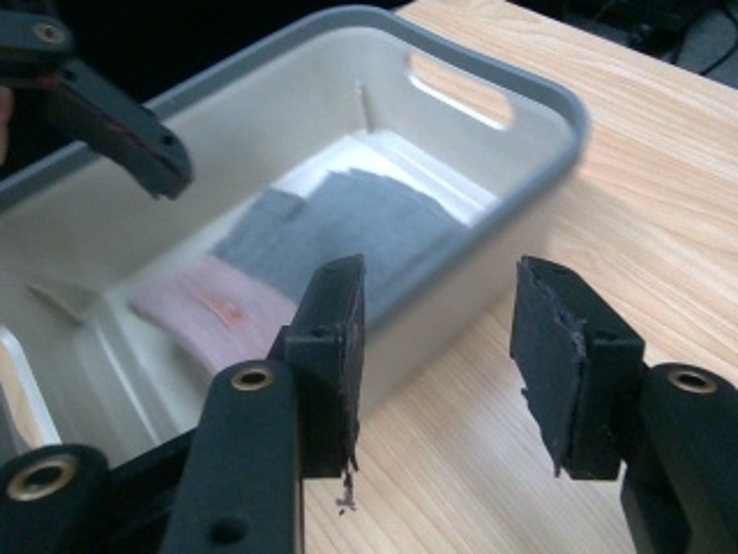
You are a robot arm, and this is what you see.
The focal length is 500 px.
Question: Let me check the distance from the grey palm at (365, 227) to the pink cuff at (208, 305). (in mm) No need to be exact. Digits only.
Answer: 99

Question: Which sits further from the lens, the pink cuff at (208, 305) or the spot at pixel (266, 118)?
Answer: spot at pixel (266, 118)

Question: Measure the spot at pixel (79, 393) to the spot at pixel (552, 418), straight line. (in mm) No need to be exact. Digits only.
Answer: 248

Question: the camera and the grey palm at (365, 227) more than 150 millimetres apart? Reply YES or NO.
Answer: YES

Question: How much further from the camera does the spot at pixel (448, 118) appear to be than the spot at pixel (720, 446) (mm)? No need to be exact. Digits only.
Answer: 247

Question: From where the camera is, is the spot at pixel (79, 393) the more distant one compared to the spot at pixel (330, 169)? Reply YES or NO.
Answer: NO

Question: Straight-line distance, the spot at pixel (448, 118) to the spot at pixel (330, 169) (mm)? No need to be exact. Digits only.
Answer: 92

